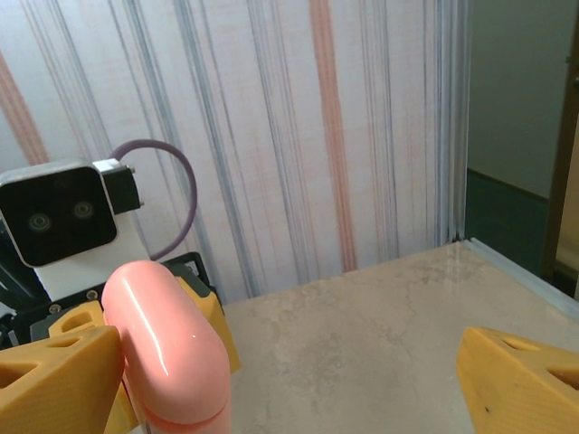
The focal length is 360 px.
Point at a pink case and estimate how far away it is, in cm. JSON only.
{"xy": [173, 353], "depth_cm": 8.5}
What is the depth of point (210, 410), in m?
0.084
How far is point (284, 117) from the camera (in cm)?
66.6
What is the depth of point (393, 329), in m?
0.570
